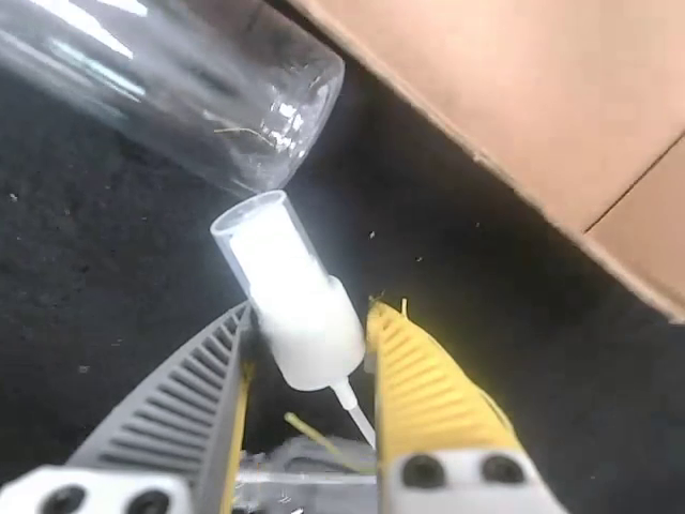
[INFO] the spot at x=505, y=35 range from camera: 150 mm
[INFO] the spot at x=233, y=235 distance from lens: 114 mm
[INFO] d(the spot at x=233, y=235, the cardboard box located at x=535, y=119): 110 mm
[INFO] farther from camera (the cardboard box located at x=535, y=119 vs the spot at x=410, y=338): the cardboard box located at x=535, y=119
